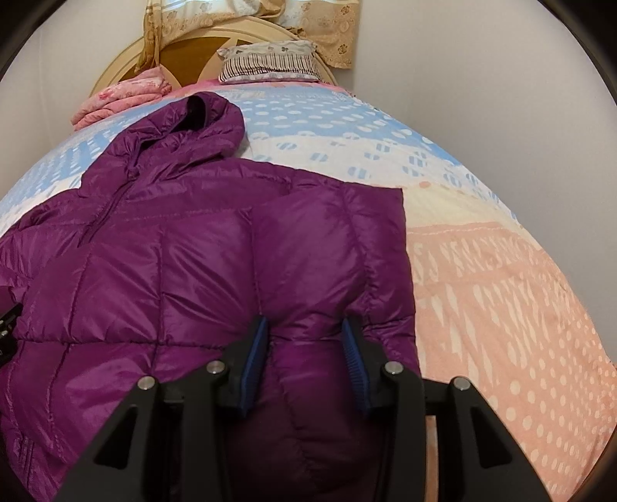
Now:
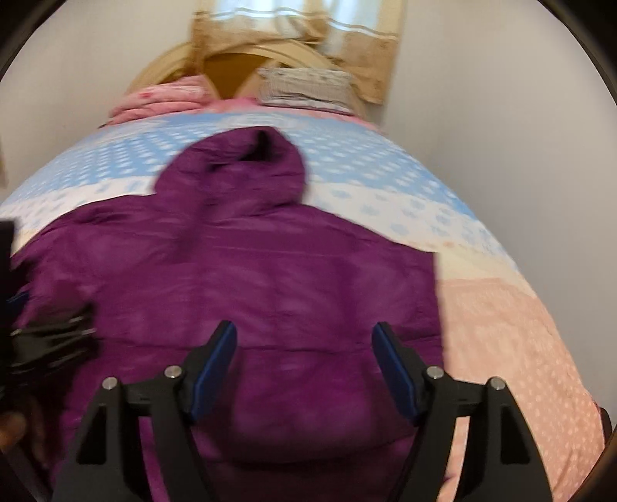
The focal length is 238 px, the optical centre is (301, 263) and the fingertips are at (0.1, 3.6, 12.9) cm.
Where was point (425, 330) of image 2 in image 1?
[380, 297]
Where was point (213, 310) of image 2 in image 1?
[93, 295]
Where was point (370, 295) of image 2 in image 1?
[288, 250]
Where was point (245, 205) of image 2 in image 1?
[163, 170]
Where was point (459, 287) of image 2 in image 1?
[445, 235]
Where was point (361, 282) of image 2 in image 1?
[278, 236]
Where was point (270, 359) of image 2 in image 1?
[148, 356]
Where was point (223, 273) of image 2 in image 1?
[115, 248]
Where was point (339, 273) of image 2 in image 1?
[246, 228]
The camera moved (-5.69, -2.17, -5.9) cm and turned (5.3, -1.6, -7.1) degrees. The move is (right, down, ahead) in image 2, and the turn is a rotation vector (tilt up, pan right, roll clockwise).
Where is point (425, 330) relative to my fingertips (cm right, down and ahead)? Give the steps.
Match in image 1: (380, 297)
Lens distortion: too large to triangulate
Estimated depth ≈ 15.8 cm
Right of the camera ≈ 9.5 cm
Down from the camera ≈ 5.2 cm
Offset = (right, down, depth) − fingertips = (9.5, 5.2, 15.8) − (0.1, 3.6, 12.9) = (9.4, 1.6, 2.9) cm
Is that point where the fingertips would close? no
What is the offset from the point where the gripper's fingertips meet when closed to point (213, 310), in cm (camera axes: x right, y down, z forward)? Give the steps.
Match in image 1: (93, 295)
Lens distortion: too large to triangulate
Estimated depth ≈ 16.1 cm
Right of the camera ≈ -6.3 cm
Down from the camera ≈ 3.4 cm
Offset = (right, down, depth) − fingertips = (-6.3, 3.4, 16.1) − (0.1, 3.6, 12.9) = (-6.4, -0.2, 3.2) cm
Is that point where the fingertips would close? no
